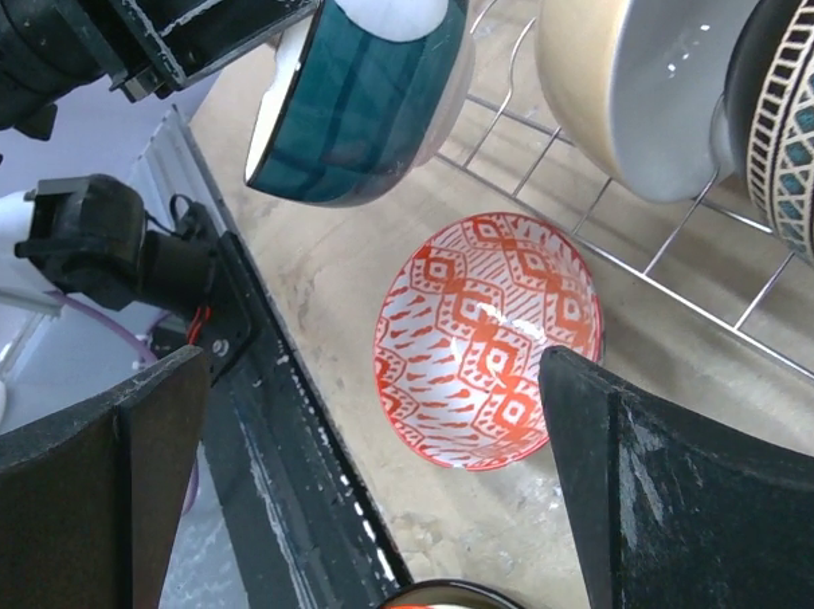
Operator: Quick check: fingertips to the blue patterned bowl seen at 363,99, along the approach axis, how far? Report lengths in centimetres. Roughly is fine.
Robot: About 8 centimetres
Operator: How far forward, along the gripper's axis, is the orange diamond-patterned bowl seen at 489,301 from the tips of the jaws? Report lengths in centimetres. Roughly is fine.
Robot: About 11 centimetres
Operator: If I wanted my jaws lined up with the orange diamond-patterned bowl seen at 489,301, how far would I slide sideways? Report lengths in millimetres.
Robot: Right 60 millimetres
